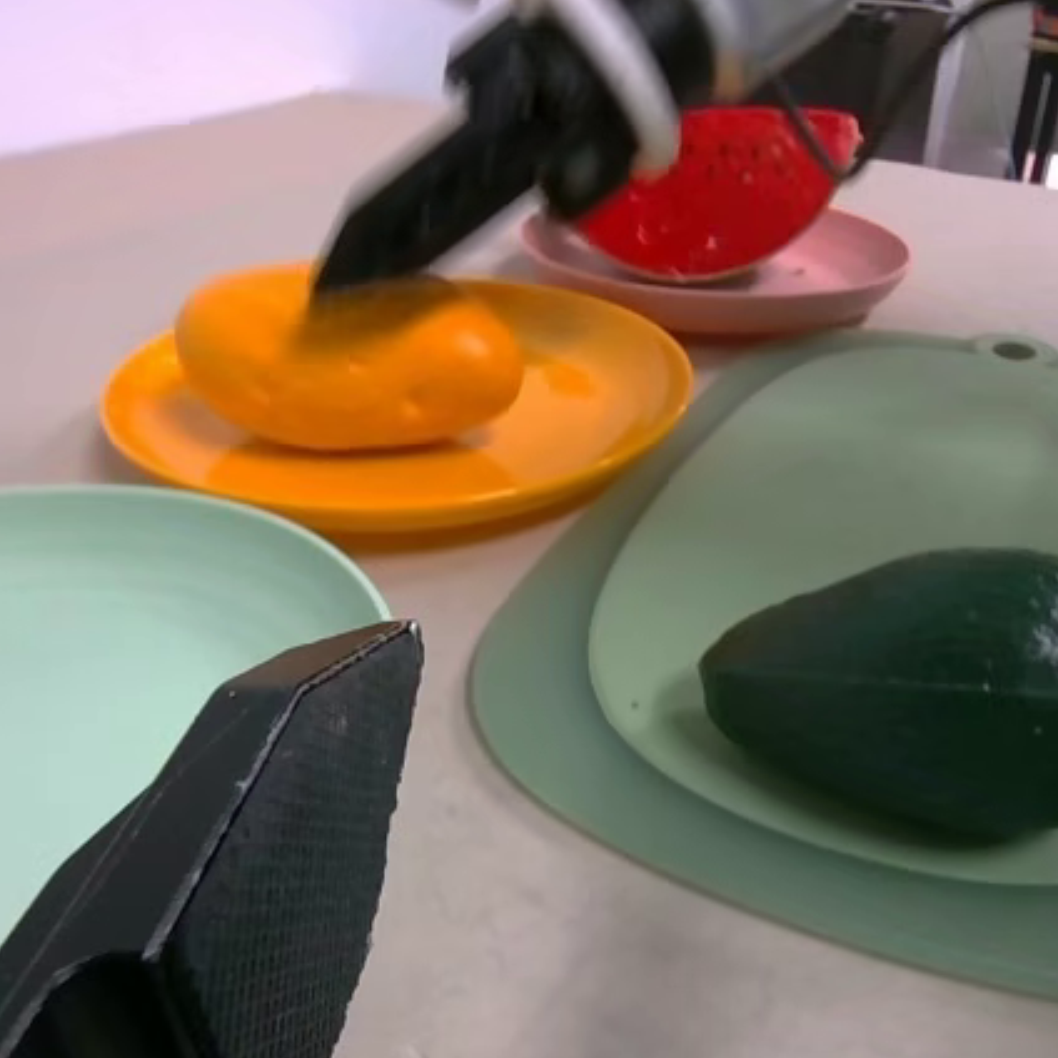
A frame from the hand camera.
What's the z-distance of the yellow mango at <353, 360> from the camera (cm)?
29.2 centimeters.
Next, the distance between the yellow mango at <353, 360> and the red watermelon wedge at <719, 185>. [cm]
23.8 centimeters.
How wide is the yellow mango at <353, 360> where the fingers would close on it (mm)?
47 millimeters.
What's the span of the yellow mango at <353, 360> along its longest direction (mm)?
101 millimeters.
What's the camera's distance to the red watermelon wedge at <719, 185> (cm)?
46.1 centimeters.
